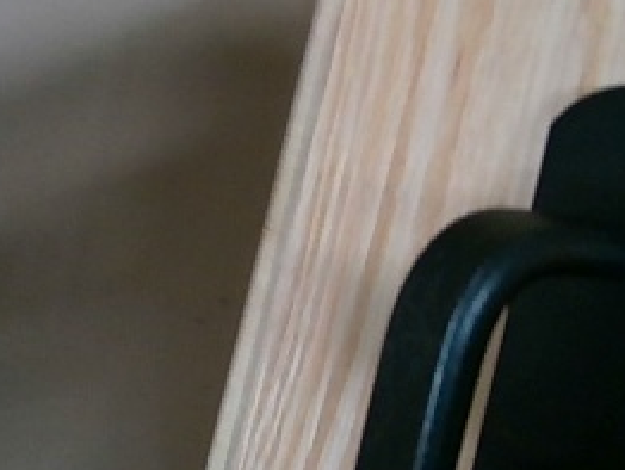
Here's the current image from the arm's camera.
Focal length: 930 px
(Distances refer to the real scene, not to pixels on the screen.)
The straight-line distance between point x=141, y=411 and point x=275, y=366 is 7 inches.
The camera is separated from point x=58, y=378 by 15 inches.
The handle bar seen at x=432, y=425 sits 5 inches from the camera.
The direct distance between the handle bar seen at x=432, y=425 and point x=58, y=378 works out to 11 inches.
Point x=561, y=449 has a depth from the camera of 6 inches.
